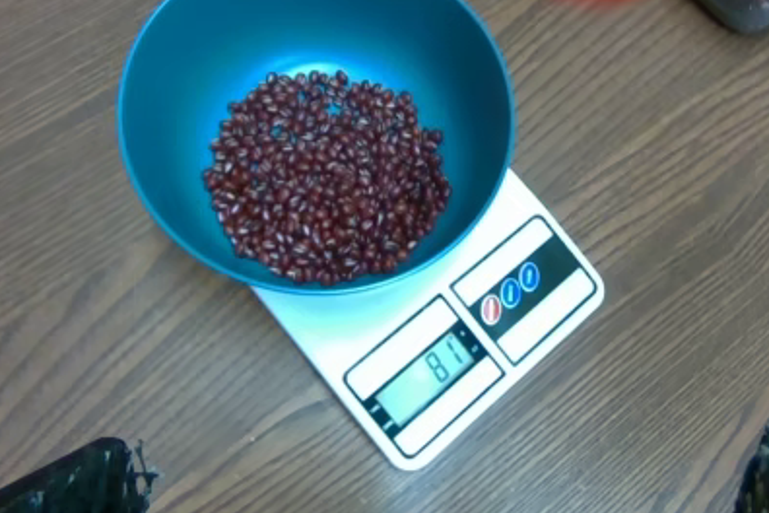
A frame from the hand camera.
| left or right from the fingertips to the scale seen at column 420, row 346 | left |
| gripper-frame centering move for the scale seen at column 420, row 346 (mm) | 14 left, 116 down |
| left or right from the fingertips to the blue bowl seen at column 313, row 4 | left |
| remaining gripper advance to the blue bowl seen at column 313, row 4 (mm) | 266 |
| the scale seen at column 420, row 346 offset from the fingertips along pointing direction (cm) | 20.2 |
